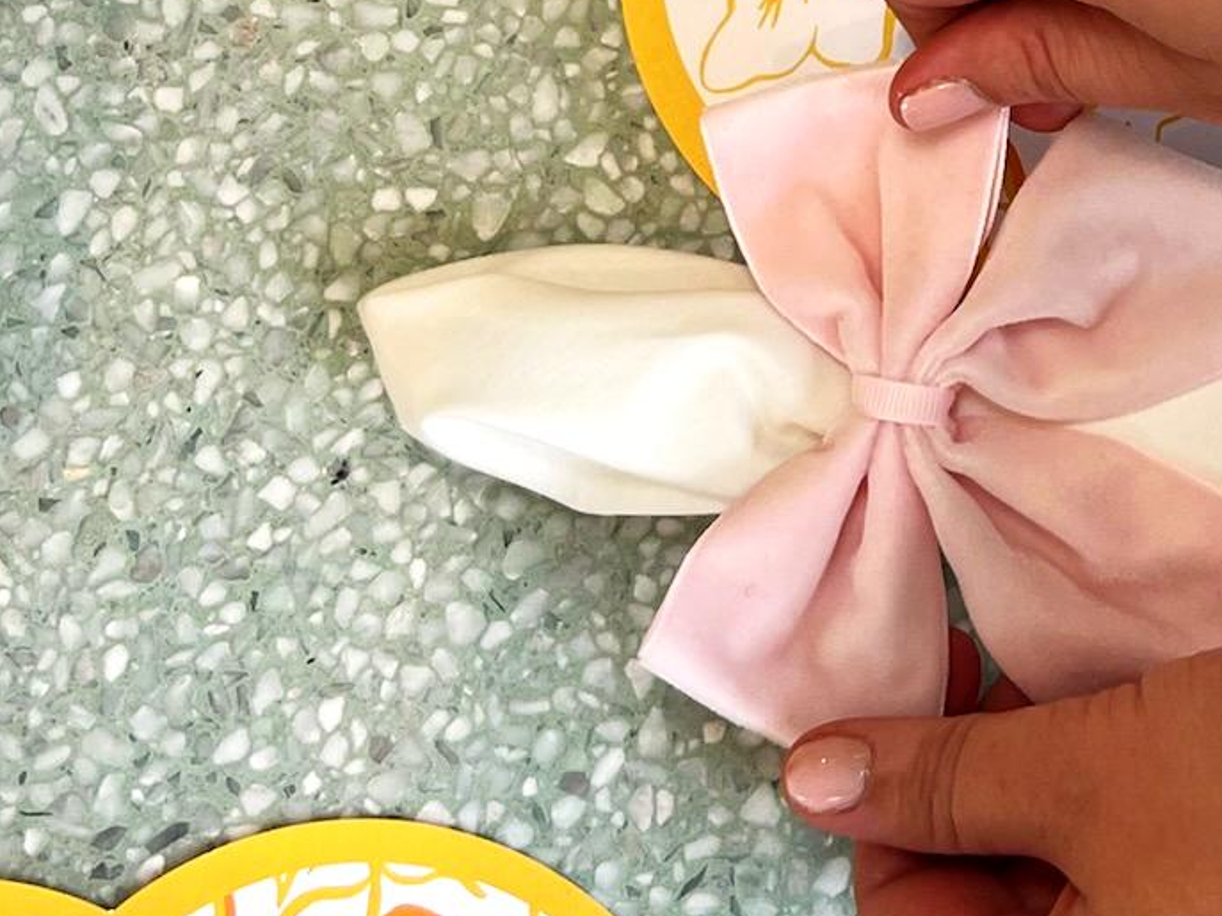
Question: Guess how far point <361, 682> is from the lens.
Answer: Looks like 0.627 m.

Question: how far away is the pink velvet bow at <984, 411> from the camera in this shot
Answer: About 0.623 m.

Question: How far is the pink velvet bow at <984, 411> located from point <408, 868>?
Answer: Close to 0.120 m.

